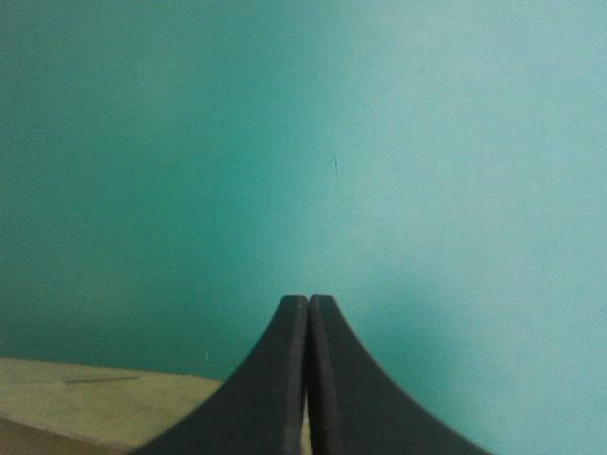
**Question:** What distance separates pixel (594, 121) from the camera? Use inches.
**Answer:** 11.4

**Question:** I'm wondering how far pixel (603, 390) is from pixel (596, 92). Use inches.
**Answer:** 6.9

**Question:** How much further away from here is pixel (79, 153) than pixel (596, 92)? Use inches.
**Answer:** 2.9

